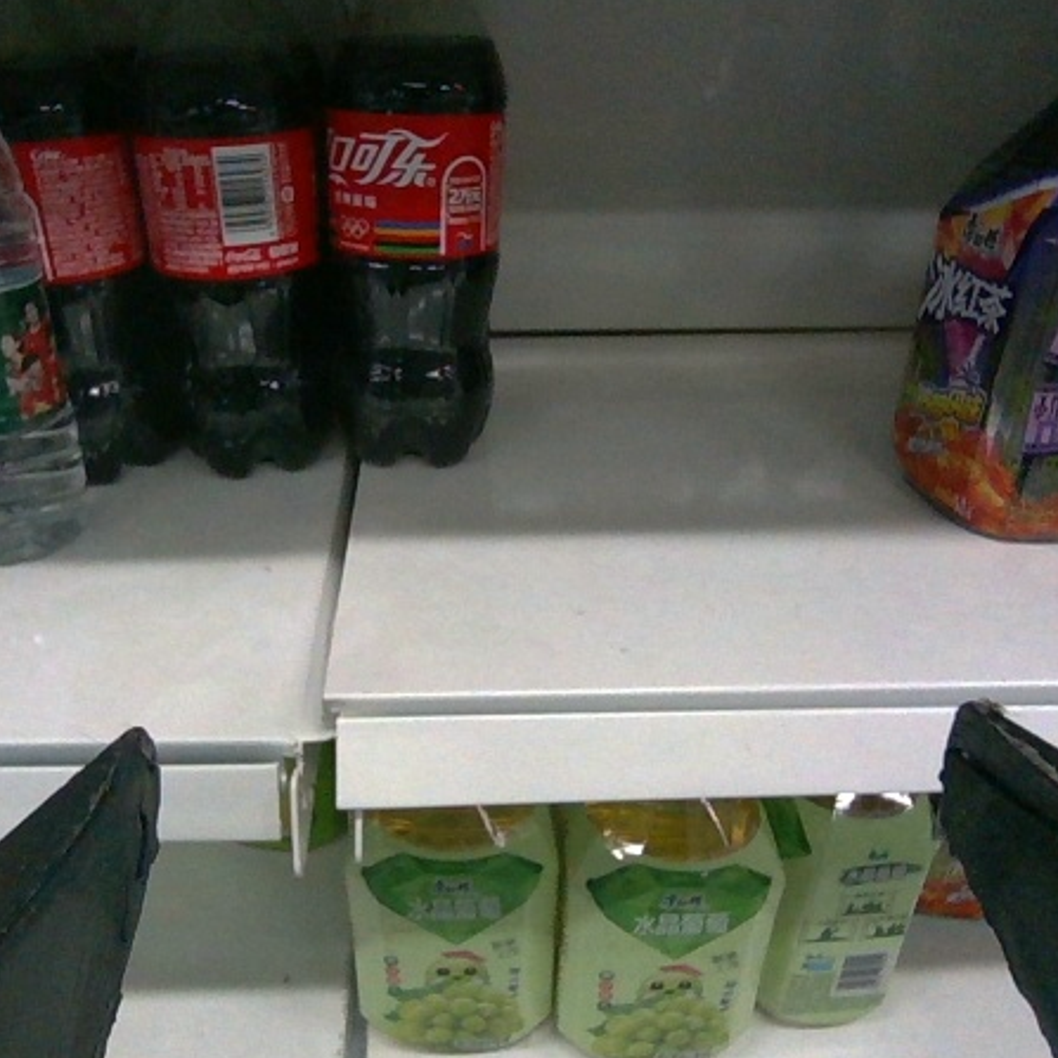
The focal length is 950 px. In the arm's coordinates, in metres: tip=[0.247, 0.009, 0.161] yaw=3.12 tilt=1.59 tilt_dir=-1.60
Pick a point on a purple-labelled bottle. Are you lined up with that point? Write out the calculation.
Purple-labelled bottle: at (1052, 304)
Spot straight below the gripper: below the picture
Error right in the picture ≈ 0.215 m
Error up in the picture ≈ 0.282 m
Picture right, in the arm's axes = (cos(yaw), sin(yaw)) = (cos(3.12), sin(3.12)) = (-1.000, 0.022)
Picture up, in the arm's axes = (-sin(yaw), cos(yaw)) = (-0.022, -1.000)
Move = error right × picture right + error up × picture up = 0.215 × (-1.000, 0.022) + 0.282 × (-0.022, -1.000) = (-0.221, -0.277) m
New position = tip + move = (0.247, 0.009) + (-0.221, -0.277) = (0.026, -0.268) m
Length of the move = √((-0.221)² + (-0.277)²) = 0.354 m
Lined up (within 0.02 m)? 0.354 ≥ 0.02, so no
